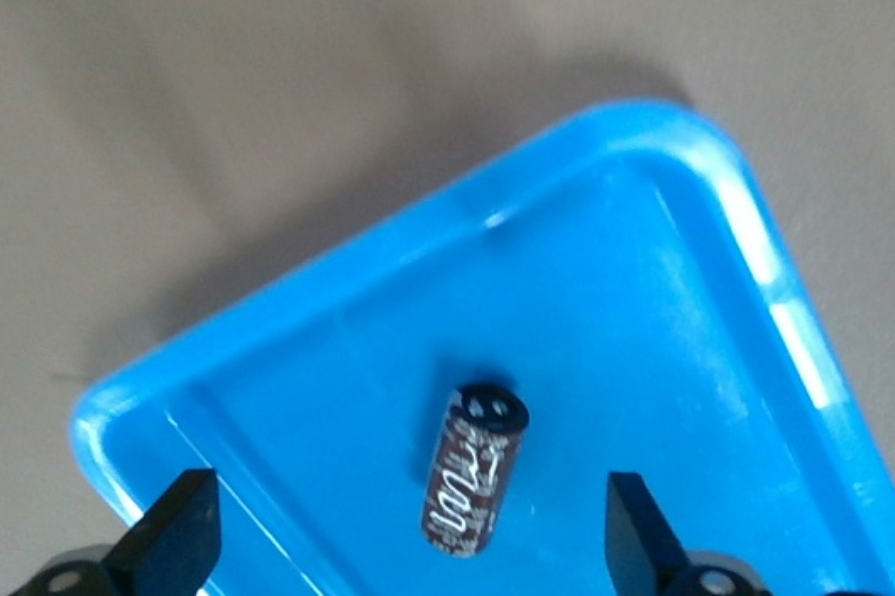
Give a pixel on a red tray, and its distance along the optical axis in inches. The camera can't see the red tray from here.
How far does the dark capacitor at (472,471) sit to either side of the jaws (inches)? 0.7 inches right
